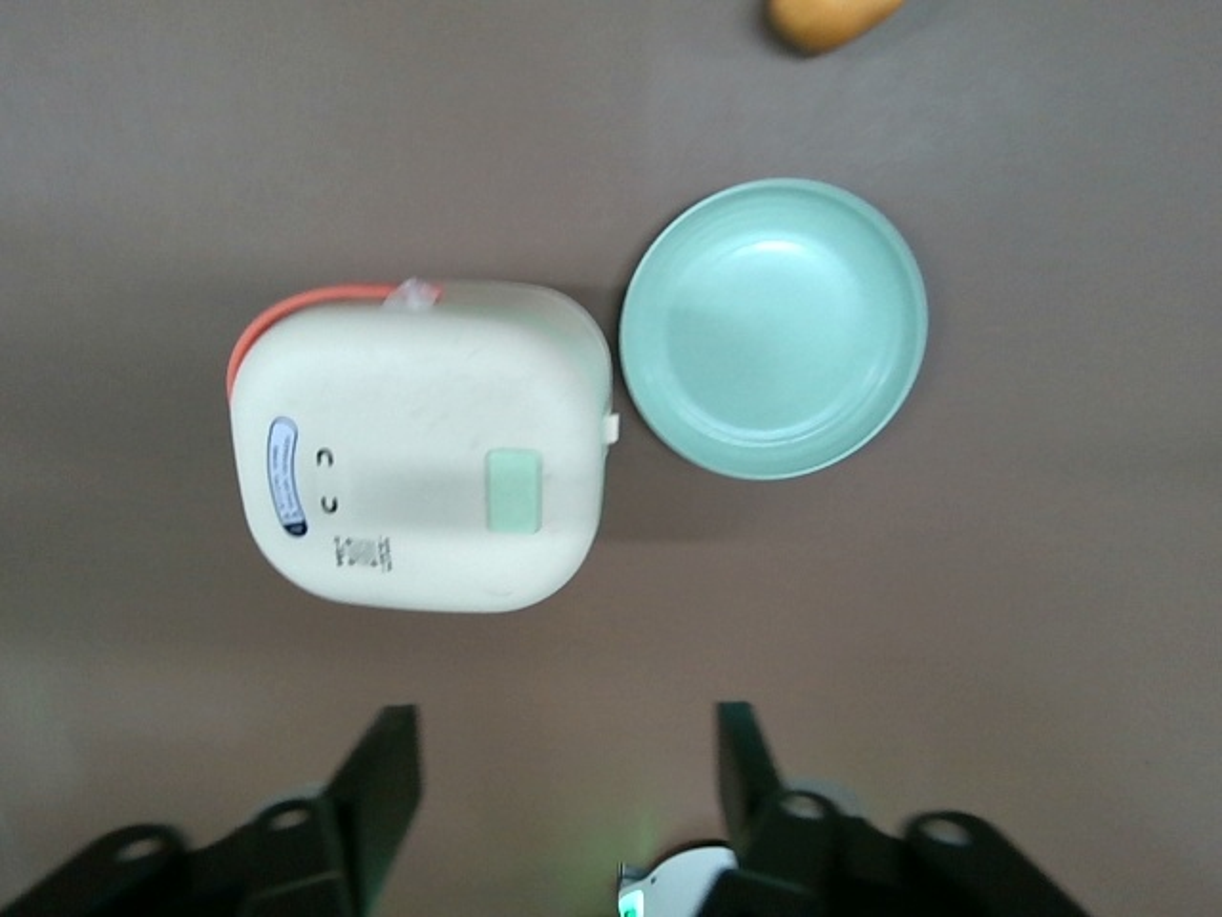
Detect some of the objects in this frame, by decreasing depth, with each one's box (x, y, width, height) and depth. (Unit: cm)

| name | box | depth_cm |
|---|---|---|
| light blue plate | [621, 180, 307, 300] | 50.3 |
| white lunch box | [229, 281, 388, 330] | 35.6 |

